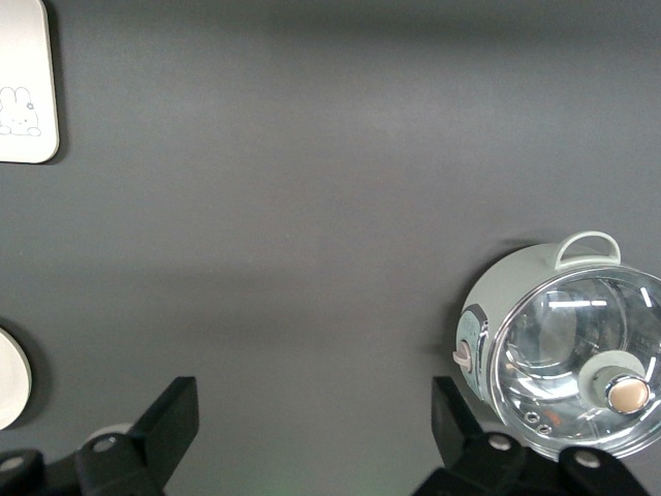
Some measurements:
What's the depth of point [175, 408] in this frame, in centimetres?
about 13.2 cm
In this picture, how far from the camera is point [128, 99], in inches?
about 20.9 in
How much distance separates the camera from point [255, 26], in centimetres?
about 51.0 cm
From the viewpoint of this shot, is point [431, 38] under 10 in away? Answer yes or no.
no
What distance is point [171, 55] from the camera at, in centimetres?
about 51.9 cm
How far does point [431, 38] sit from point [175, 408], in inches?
about 20.7 in
